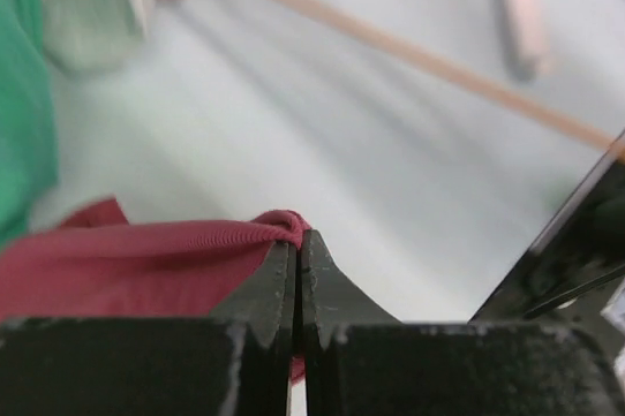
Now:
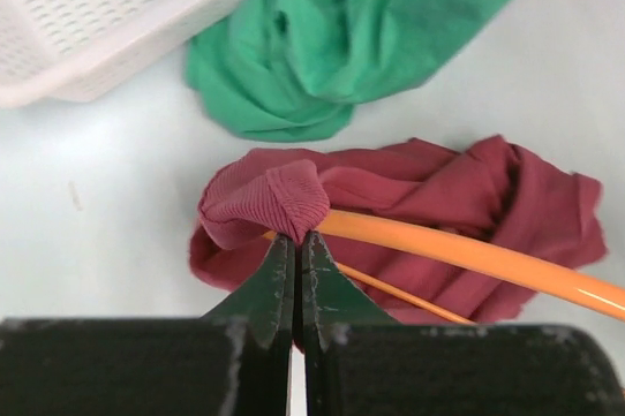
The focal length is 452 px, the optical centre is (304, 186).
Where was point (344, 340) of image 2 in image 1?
on the gripper
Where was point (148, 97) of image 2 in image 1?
out of view
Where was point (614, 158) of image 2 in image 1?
[309, 158]
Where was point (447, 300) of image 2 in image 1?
hidden
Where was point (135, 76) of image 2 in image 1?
out of view
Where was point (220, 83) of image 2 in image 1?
out of view
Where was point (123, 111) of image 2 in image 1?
out of view
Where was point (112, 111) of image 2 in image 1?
out of view
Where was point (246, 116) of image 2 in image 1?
out of view
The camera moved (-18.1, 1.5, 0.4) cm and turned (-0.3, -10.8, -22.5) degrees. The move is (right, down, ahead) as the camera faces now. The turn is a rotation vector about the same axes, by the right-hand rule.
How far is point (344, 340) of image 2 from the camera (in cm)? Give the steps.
In image 1: it moves with the camera, so can't triangulate
Estimated depth ≈ 3.5 cm
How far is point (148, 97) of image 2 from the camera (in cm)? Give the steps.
In image 1: out of view, so can't triangulate
Estimated depth ≈ 37.1 cm
